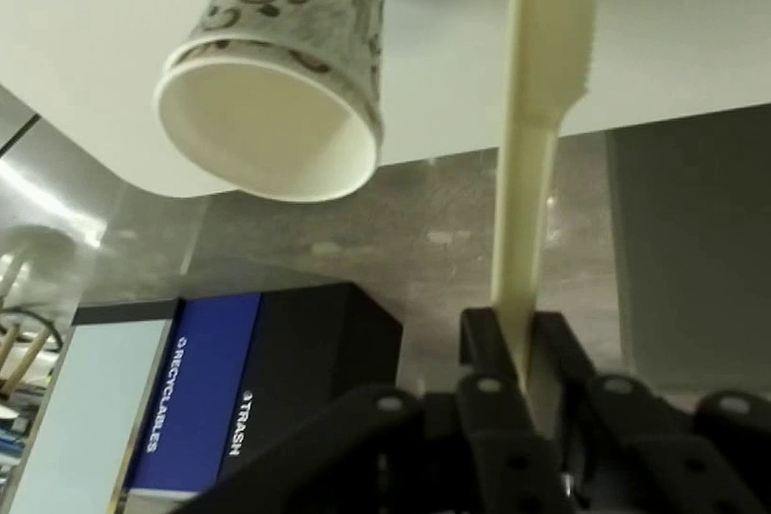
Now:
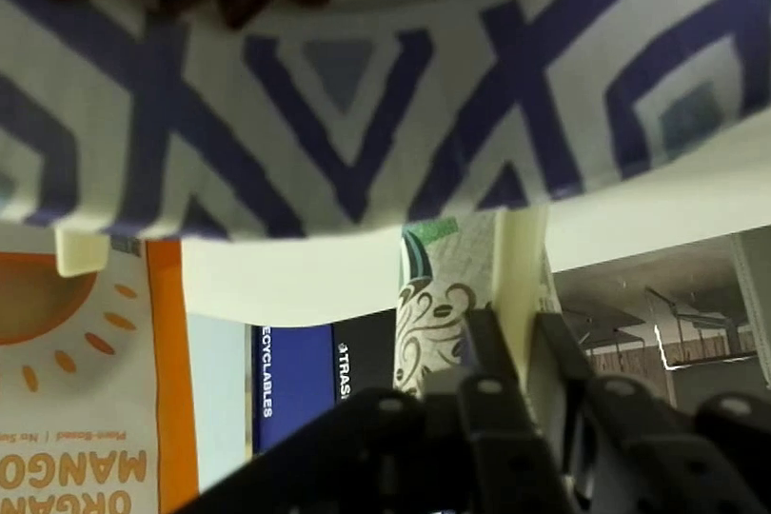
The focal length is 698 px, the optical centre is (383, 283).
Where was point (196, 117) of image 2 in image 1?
out of view
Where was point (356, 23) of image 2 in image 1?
out of view
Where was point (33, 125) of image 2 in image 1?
out of view
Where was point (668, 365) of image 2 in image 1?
hidden
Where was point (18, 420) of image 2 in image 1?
out of view
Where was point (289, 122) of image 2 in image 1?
out of view
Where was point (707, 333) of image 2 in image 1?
hidden
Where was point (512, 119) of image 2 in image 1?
out of view
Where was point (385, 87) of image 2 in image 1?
out of view
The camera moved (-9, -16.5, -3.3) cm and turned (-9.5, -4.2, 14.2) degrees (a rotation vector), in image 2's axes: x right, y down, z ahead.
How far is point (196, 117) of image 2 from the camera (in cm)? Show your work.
Same point in image 1: out of view, so can't triangulate
Estimated depth ~ 10.4 cm
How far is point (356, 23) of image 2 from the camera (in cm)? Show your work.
Same point in image 1: out of view, so can't triangulate
Estimated depth ~ 11.2 cm
